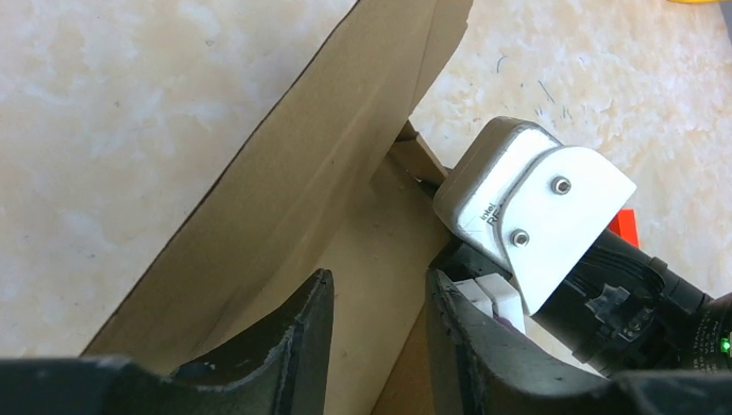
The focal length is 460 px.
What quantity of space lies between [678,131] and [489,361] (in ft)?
1.760

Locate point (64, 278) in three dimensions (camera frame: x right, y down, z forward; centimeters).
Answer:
(-14.6, 3.4, 22.3)

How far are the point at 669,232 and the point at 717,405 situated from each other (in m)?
0.514

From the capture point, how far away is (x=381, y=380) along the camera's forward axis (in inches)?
11.35

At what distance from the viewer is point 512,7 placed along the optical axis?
0.397 meters

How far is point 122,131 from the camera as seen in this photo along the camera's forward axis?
245 millimetres

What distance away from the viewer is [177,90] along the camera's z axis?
10.26 inches

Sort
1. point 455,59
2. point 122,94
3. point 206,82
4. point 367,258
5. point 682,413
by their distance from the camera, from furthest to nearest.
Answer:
1. point 455,59
2. point 367,258
3. point 206,82
4. point 122,94
5. point 682,413

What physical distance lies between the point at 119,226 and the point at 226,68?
0.108m

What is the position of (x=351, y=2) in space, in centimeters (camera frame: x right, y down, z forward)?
(-1.0, -14.2, 32.3)

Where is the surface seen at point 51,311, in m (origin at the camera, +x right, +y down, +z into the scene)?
(-0.149, 0.049, 0.218)

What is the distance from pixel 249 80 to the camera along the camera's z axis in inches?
11.05

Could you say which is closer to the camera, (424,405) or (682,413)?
(682,413)

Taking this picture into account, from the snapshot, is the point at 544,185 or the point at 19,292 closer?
the point at 544,185

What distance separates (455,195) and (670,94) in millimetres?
480

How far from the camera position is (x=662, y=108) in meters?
0.483

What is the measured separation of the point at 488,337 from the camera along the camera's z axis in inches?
3.49

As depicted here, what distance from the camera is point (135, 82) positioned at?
9.90 inches

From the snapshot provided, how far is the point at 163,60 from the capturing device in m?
0.260

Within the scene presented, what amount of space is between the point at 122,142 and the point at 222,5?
10.3 cm

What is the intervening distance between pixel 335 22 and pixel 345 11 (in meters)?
0.013

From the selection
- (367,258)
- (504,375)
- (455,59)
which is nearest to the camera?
(504,375)

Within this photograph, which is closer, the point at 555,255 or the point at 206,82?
the point at 555,255
